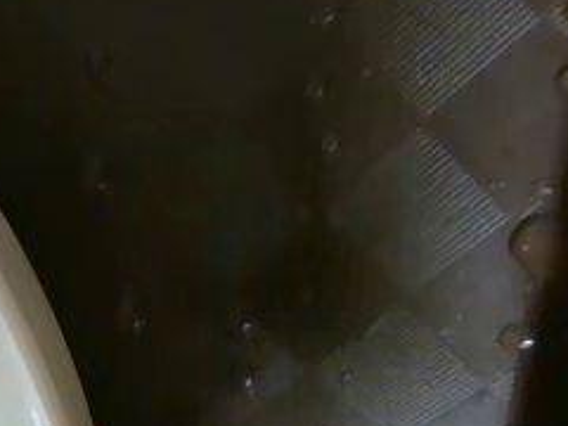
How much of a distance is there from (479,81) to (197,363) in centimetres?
4.1

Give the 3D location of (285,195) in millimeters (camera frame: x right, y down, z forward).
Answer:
(0, -2, 82)

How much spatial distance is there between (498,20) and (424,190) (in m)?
0.017

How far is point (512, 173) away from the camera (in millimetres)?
80

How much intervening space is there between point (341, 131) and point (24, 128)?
0.034 metres

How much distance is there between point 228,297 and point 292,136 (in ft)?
0.062

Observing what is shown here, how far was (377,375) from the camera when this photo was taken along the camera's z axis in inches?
3.42

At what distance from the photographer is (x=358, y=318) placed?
0.085 meters

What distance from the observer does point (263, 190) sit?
0.082 metres

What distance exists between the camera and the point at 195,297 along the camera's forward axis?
86mm

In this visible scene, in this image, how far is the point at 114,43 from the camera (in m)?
0.079

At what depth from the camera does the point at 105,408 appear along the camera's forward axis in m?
0.091

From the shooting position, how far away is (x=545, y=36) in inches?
3.01

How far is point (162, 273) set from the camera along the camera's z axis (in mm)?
85

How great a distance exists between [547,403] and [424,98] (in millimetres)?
34

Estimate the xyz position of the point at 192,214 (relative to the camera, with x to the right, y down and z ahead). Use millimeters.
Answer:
(-10, 0, 83)

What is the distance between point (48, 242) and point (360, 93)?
37 mm

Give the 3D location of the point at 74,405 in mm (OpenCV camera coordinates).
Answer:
(-24, 23, 86)
